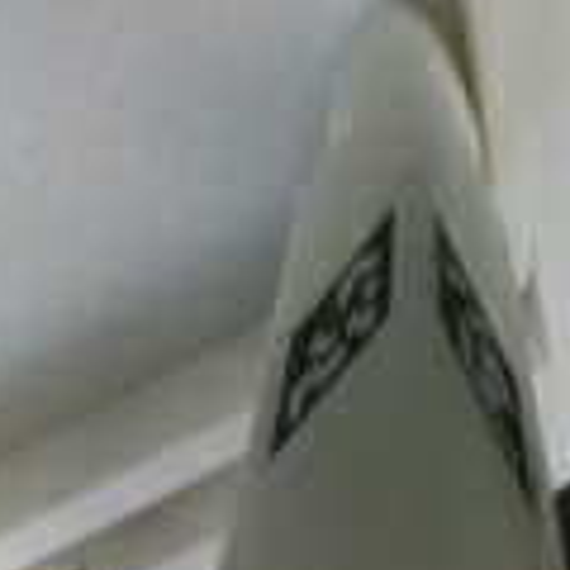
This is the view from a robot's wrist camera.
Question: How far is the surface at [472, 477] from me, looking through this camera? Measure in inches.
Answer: Approximately 3.1 in.

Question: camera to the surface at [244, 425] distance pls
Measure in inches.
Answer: Approximately 7.2 in.

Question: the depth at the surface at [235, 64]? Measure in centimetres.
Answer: 18.8 cm, roughly.

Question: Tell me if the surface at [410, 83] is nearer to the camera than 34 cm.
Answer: Yes.

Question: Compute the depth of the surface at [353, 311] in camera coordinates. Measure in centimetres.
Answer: The surface at [353, 311] sits about 10.3 cm away.

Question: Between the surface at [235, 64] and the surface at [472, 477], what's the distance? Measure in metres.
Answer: About 0.121 m, straight-line.

